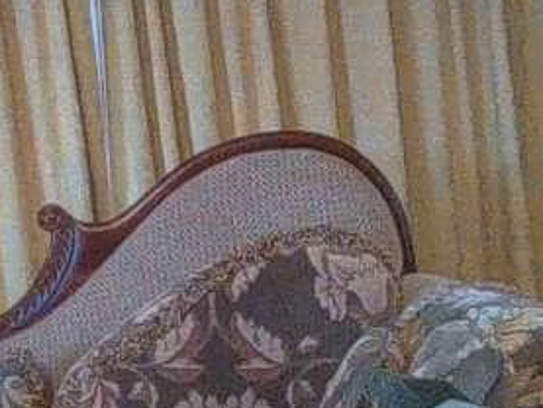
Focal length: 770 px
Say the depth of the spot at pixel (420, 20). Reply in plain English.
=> 243 centimetres or so.
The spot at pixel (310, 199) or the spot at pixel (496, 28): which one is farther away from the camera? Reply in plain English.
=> The spot at pixel (496, 28), I'd say.
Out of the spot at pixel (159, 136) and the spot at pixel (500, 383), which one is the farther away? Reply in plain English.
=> The farther one is the spot at pixel (159, 136).
